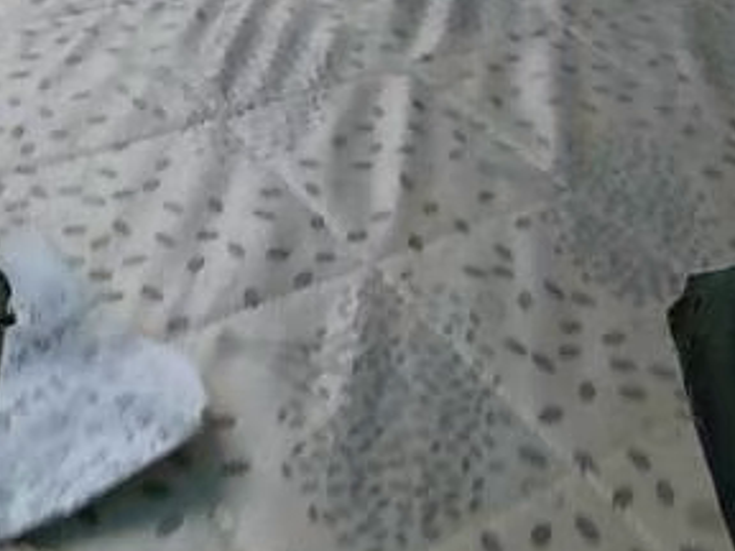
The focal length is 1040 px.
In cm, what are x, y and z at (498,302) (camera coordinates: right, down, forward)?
(4.4, 0.9, 36.6)

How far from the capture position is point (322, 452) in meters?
0.306

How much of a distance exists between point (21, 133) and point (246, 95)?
0.316ft

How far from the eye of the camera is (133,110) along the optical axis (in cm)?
42.0

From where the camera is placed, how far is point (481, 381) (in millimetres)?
338

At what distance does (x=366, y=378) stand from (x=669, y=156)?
19.4 cm

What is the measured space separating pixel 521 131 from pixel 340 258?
12.1cm

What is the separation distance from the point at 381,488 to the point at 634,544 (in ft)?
0.236

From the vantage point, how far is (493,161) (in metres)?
0.430

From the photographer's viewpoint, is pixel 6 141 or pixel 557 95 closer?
pixel 6 141

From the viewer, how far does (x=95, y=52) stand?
0.449m

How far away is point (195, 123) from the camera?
420 mm

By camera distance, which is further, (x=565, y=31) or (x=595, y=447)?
(x=565, y=31)

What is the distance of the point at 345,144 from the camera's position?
1.390 feet

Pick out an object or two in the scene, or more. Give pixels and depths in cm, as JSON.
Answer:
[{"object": "paper", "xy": [75, 409], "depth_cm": 28.1}]

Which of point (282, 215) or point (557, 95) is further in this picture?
point (557, 95)

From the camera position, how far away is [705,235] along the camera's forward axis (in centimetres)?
41.4

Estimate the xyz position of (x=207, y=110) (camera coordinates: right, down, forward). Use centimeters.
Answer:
(-6.7, -6.8, 42.8)
